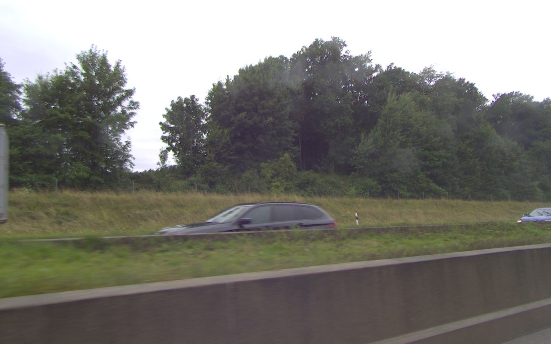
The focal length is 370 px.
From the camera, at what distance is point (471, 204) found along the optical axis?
4927cm

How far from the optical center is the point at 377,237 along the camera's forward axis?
604 centimetres

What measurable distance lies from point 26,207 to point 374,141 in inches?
2008

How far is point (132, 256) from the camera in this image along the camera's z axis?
3.98 meters

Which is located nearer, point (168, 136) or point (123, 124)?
point (123, 124)

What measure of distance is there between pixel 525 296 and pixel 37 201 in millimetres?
13422

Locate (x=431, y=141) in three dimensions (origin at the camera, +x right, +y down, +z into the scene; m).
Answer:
(24.79, -4.67, 60.70)

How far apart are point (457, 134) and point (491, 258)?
78.5m

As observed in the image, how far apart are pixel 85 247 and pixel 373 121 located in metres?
64.3

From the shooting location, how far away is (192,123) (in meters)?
47.6

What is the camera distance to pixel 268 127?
51239 mm

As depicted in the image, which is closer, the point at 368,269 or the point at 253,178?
the point at 368,269

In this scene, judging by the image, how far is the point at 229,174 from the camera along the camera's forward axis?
47653 millimetres

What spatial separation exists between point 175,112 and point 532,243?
148 ft

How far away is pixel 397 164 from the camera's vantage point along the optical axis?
186 ft

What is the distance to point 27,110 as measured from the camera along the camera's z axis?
31934 mm

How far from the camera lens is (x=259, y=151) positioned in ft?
177

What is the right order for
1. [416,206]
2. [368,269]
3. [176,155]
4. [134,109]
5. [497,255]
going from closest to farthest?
[368,269] → [497,255] → [134,109] → [416,206] → [176,155]

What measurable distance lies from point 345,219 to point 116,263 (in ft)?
14.0

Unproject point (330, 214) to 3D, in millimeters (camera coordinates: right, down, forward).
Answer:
(952, 717, 6509)

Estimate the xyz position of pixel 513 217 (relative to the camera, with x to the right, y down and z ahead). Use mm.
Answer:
(6228, 1163, 9977)

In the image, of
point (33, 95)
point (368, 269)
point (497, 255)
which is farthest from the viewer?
point (33, 95)

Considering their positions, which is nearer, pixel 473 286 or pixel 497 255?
pixel 473 286
